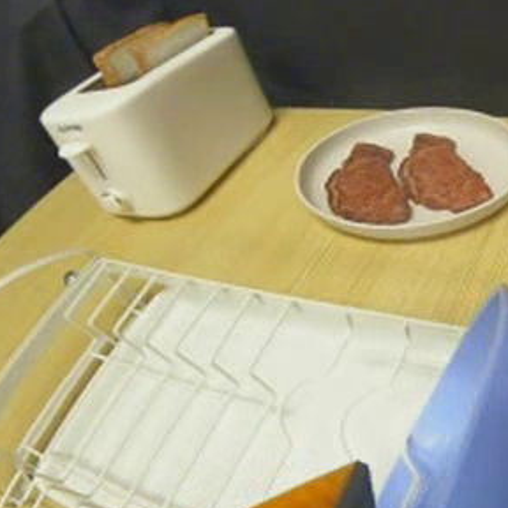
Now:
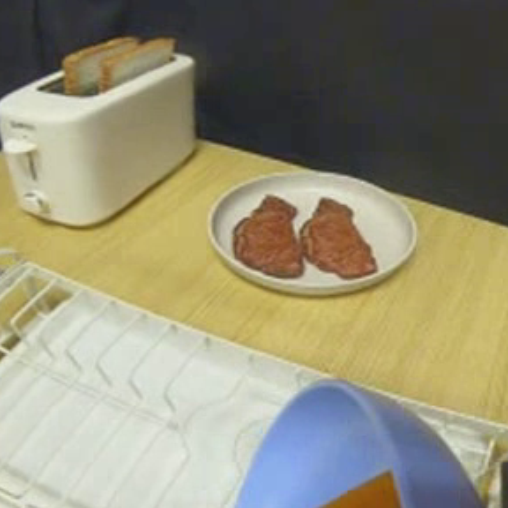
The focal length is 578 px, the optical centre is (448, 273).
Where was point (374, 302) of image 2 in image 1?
[499, 233]
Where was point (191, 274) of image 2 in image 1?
[290, 240]
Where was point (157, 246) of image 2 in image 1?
[251, 218]
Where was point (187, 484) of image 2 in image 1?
[296, 470]
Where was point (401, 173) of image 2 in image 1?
[495, 97]
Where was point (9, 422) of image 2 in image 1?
[107, 429]
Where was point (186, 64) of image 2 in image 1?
[225, 35]
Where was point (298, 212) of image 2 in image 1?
[394, 154]
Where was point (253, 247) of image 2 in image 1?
[349, 199]
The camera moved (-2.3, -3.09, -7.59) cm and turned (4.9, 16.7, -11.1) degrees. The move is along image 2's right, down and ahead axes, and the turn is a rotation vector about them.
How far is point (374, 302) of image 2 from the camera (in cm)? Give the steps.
In image 1: (499, 233)
Lens distortion: too large to triangulate
Depth by eye ~ 50.8 cm
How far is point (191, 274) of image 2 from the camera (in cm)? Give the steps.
In image 1: (290, 240)
Lens distortion: too large to triangulate
Depth by eye ~ 47.7 cm
